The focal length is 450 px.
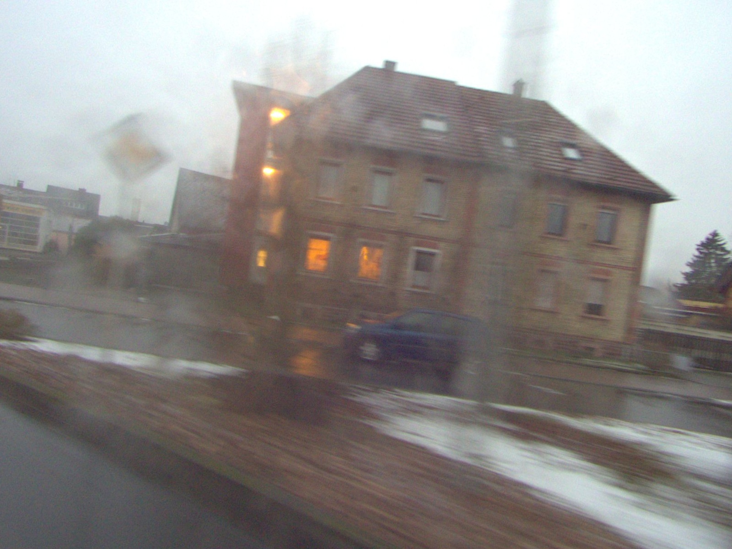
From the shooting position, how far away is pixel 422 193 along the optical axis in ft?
62.0

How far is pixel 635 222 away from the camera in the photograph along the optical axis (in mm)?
19248

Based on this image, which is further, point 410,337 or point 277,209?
point 410,337

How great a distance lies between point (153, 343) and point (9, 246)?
39963 mm

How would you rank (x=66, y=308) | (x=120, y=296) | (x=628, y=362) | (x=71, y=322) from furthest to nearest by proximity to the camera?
(x=628, y=362) > (x=120, y=296) > (x=66, y=308) > (x=71, y=322)

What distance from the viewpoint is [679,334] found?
904 inches

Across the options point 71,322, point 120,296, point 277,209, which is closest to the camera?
point 277,209

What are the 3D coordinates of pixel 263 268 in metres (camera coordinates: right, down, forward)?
(-1.23, -0.07, 5.50)

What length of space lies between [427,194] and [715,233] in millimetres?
61629

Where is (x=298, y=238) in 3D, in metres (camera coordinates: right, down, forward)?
(-0.92, -0.48, 6.27)

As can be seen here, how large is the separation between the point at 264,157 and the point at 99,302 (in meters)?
10.4

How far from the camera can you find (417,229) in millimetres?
18870

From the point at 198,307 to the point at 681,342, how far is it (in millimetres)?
21148

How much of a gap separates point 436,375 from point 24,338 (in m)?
8.00

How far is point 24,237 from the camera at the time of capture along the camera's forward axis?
3998 cm

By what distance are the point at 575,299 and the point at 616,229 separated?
1540 centimetres

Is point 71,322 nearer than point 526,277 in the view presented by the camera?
No

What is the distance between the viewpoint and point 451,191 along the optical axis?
636cm

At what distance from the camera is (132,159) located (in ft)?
17.5

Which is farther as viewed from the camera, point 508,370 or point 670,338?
point 670,338

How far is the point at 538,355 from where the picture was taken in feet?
19.4

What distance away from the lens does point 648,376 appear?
595 inches

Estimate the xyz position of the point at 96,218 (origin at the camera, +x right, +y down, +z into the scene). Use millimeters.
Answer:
(-14059, -2795, 24281)
